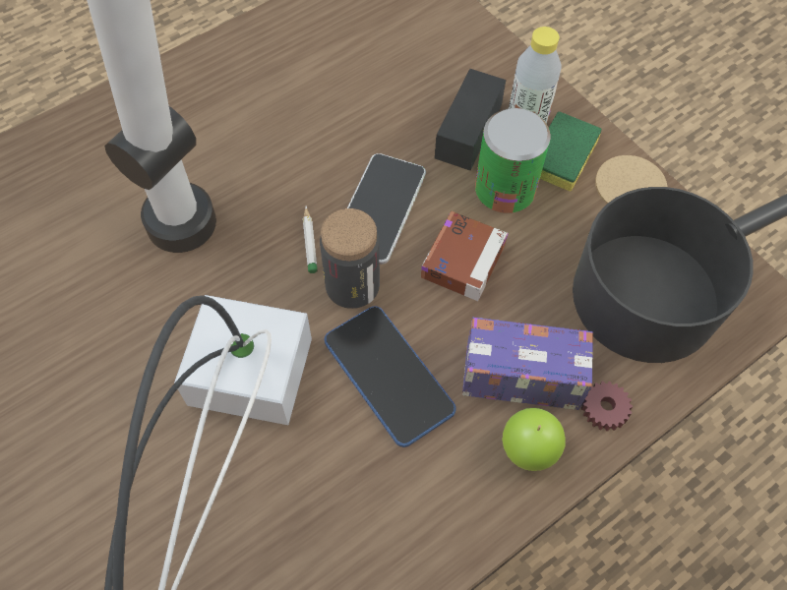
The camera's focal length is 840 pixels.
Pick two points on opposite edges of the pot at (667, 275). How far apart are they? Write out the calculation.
Physical size ≈ 17.6 cm
Opposite edges: (576, 270), (750, 280)
Apparent size = √((750 − 576)² + (280 − 270)²) = 174 px
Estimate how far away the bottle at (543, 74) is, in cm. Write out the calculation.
Physical size ≈ 4.9 cm
Opposite edges: (517, 67), (558, 78)
Apparent size = √((558 − 517)² + (78 − 67)²) = 42 px
Depth = focal length × physical size ÷ apparent size = 840 × 4.9 ÷ 42 = 98.0 cm
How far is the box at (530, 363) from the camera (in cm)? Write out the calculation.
Physical size ≈ 12.5 cm
Opposite edges: (466, 356), (591, 371)
Apparent size = √((591 − 466)² + (371 − 356)²) = 126 px
Depth = focal length × physical size ÷ apparent size = 840 × 12.5 ÷ 126 = 83.3 cm
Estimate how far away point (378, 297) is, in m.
0.950
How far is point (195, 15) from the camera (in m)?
2.102
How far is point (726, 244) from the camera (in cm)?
91.1
